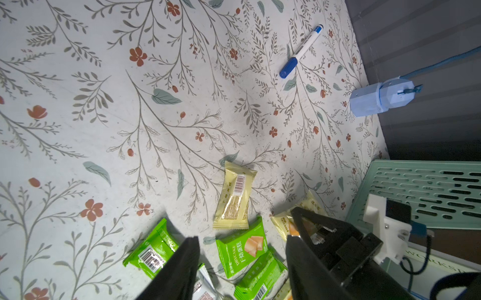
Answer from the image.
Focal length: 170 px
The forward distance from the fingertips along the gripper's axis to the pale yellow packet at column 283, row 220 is one hundred twenty-eight millimetres.
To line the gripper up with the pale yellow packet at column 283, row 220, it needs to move sixty-eight millimetres right.
